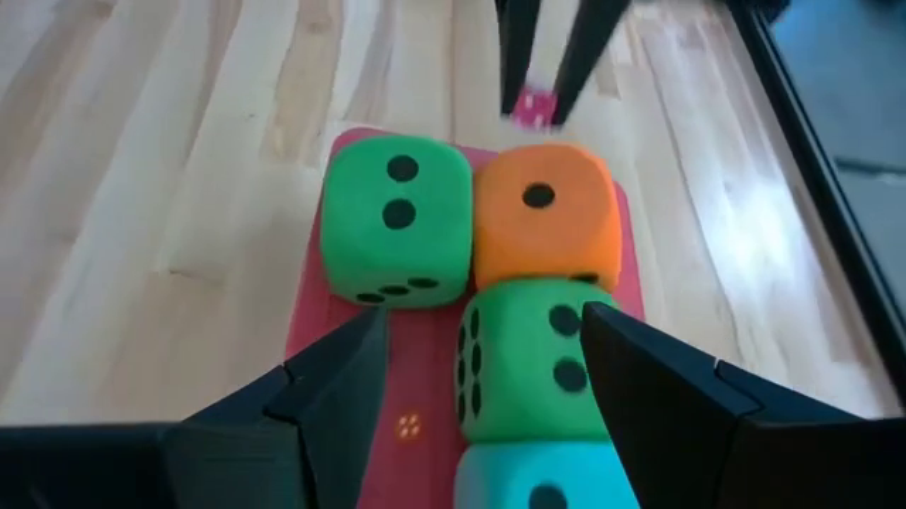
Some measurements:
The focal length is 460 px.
Is the orange die at x=548, y=233 left or right of the robot hand? From what I can see, right.
Is the green die at x=398, y=183 left or right of the robot hand? From what I can see, left.
Where is the green die at x=398, y=183 vertically relative to where my hand is pointing, in the wrist camera image? About 0.2 inches up.
